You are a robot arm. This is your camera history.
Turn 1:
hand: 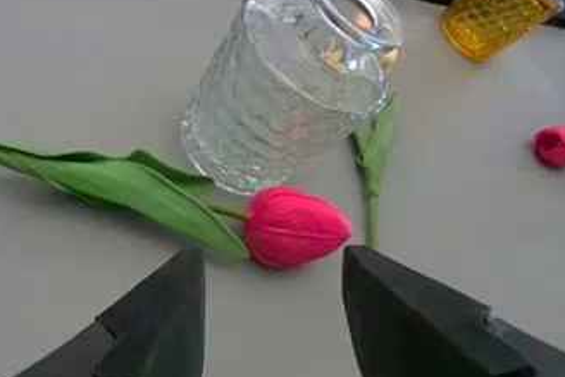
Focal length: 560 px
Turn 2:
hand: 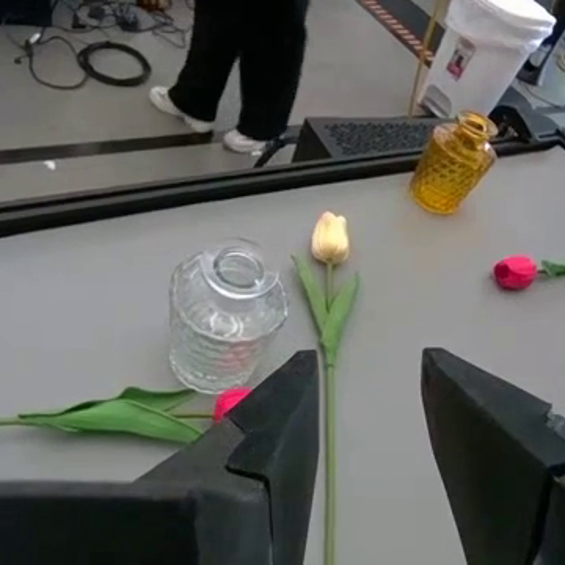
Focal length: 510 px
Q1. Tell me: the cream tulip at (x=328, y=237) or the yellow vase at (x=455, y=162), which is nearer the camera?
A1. cream tulip

